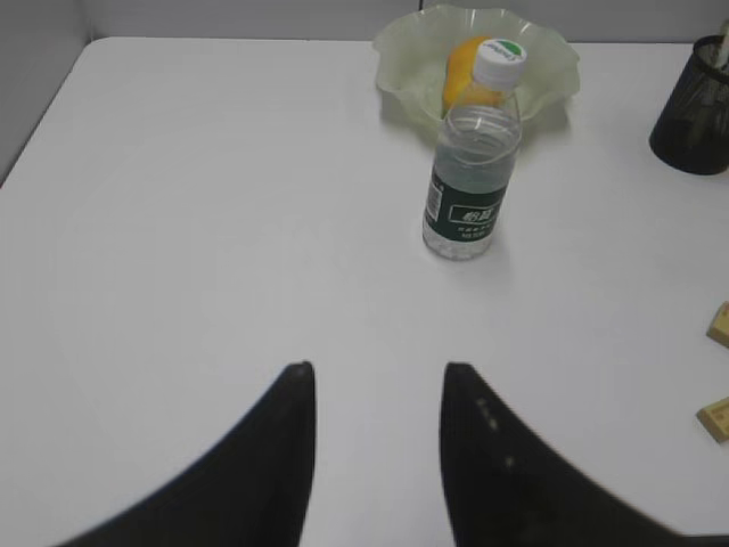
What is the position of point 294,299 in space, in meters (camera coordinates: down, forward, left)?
(0.035, 0.423, 0.053)

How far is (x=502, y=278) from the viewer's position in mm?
443

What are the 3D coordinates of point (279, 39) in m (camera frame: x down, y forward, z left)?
(-0.259, 0.685, 0.103)

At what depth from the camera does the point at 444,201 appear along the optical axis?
412 millimetres

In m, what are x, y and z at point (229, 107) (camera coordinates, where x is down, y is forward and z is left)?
(-0.151, 0.587, 0.141)

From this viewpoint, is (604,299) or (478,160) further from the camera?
(604,299)

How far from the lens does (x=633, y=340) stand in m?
0.408

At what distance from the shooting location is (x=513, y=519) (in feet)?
0.220

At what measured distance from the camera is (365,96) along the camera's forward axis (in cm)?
61.0

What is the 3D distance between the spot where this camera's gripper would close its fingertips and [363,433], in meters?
0.248

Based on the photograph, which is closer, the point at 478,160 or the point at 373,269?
the point at 478,160

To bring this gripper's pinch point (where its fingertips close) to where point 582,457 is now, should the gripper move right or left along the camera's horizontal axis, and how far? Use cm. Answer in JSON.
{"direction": "right", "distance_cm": 13.2}

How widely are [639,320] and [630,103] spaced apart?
0.995ft

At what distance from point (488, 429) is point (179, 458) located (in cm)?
30.0

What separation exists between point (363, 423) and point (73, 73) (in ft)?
1.676

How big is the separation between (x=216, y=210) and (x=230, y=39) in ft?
0.975

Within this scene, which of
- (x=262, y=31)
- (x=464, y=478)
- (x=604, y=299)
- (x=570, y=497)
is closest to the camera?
(x=570, y=497)

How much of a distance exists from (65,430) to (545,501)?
0.358 metres

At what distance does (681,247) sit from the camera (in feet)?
1.547

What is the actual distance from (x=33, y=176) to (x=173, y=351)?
243mm

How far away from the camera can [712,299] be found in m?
0.436

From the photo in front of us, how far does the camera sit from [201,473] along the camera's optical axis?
0.077 metres

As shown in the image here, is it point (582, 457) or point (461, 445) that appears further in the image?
point (582, 457)

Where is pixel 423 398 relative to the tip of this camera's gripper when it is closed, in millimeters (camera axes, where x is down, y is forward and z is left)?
(61, 253, -36)

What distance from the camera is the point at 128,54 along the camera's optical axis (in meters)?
0.649

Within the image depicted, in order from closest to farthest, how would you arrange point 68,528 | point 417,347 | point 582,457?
point 68,528 → point 582,457 → point 417,347

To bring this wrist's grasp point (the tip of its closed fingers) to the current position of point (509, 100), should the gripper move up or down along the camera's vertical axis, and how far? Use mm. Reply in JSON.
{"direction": "up", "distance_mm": 135}
